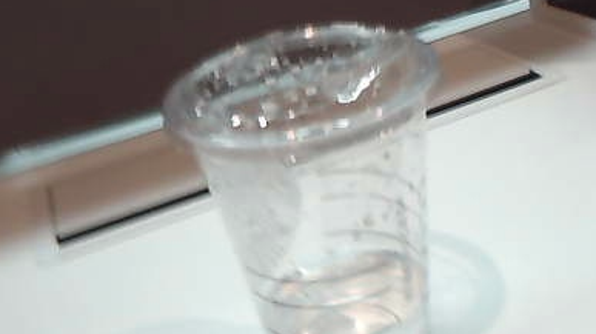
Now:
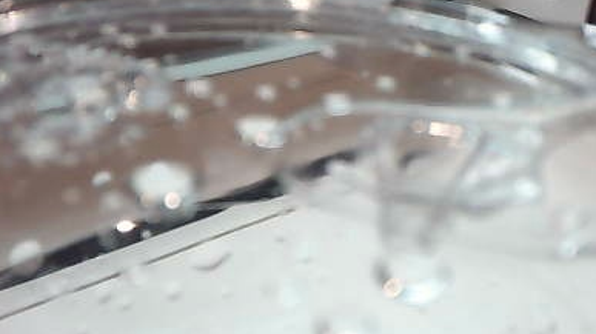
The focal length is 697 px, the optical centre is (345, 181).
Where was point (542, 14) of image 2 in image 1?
out of view
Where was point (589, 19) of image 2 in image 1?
out of view
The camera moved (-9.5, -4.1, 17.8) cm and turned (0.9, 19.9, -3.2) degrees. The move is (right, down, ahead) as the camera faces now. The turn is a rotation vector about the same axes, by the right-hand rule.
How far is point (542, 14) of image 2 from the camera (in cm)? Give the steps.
In image 1: out of view, so can't triangulate
Estimated depth ~ 41.4 cm
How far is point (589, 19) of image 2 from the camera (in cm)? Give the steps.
In image 1: out of view, so can't triangulate
Estimated depth ~ 39.2 cm
